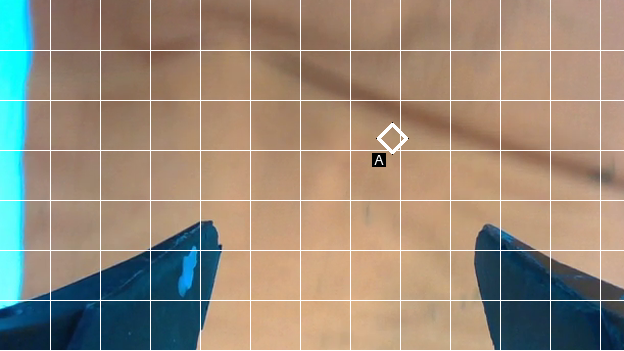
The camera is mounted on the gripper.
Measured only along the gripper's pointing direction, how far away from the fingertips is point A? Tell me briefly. 7.0 cm or so.
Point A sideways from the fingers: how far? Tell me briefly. Should be 2.4 cm right.
